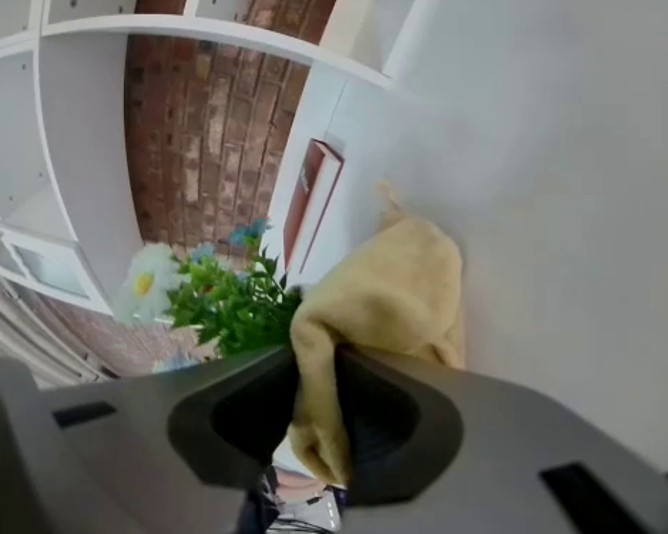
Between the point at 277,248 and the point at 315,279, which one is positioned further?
the point at 277,248

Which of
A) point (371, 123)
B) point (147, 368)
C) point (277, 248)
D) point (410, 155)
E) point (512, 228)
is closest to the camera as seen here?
point (512, 228)

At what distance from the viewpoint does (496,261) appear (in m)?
0.106

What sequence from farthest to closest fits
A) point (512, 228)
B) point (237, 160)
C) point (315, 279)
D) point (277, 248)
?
point (277, 248) → point (237, 160) → point (315, 279) → point (512, 228)

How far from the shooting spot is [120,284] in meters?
0.487

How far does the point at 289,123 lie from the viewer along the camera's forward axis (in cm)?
47.9

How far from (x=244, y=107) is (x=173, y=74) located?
20.6 centimetres

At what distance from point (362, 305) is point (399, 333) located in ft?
0.081

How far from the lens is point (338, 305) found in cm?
10.5

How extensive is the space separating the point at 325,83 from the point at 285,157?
0.200 m

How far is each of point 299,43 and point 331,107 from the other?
0.260 metres

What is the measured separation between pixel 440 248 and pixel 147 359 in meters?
2.578

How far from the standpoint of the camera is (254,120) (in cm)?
45.5

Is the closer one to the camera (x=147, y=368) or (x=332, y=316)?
(x=332, y=316)

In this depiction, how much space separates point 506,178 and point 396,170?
113 mm

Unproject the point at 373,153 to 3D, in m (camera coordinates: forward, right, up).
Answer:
(0.239, 0.051, 0.137)

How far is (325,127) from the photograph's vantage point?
1.415ft

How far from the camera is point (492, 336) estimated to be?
0.337ft

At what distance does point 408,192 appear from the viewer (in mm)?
180

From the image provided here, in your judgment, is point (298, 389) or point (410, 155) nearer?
point (298, 389)

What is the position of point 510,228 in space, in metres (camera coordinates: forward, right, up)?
(0.099, 0.096, 0.018)

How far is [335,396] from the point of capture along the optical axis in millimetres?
100

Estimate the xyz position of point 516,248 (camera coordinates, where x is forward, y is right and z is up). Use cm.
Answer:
(9.5, 9.5, 0.7)
